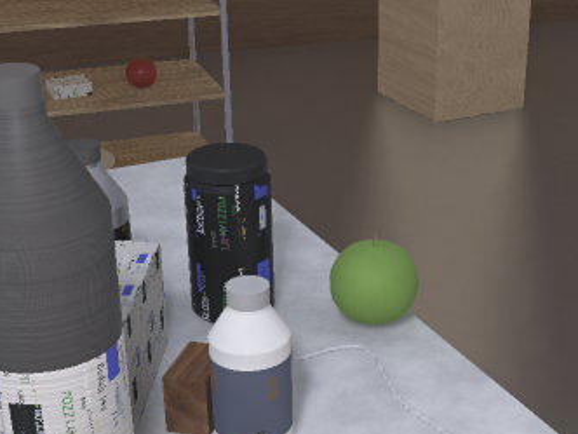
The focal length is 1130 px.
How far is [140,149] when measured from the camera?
271.6 cm

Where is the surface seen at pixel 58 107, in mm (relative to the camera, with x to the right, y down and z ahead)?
(-479, -227, 2424)

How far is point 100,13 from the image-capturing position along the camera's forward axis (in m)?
2.409

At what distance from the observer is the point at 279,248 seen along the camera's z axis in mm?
1134

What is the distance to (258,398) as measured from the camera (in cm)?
78.3

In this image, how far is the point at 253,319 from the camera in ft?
2.536

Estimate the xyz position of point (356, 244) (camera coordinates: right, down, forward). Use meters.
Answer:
(0.058, 0.024, 0.973)

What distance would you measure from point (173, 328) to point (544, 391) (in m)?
1.227

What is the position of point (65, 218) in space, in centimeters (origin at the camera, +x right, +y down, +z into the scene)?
(-11.7, 0.1, 60.4)

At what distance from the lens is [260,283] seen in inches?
30.79

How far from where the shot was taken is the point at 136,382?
2.762 ft

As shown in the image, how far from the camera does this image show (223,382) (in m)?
0.785

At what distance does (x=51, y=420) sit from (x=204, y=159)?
0.357 meters

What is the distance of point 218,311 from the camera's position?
0.979m
